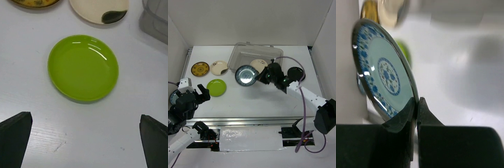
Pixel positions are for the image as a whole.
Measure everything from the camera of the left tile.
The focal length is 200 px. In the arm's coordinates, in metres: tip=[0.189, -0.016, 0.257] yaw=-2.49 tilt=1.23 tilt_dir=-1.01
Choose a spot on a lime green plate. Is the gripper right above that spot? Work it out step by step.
Lime green plate: pixel (83, 67)
Spot straight below the gripper: (56, 147)
Offset right in the image ≈ 0.046 m
Offset up in the image ≈ 0.167 m
Image right, in the arm's axes = (cos(yaw), sin(yaw)) = (cos(-2.49), sin(-2.49)) = (-0.795, -0.606)
Image up, in the arm's axes = (-sin(yaw), cos(yaw)) = (0.606, -0.795)
Move = offset right × image right + offset up × image up = 0.046 × (-0.795, -0.606) + 0.167 × (0.606, -0.795) = (0.065, -0.161) m
Goal = tip + move = (0.189, -0.016) + (0.065, -0.161) = (0.254, -0.177) m
Length of the move = √(0.065² + (-0.161)²) = 0.174 m
Lined up (within 0.02 m)? 0.174 ≥ 0.02, so no
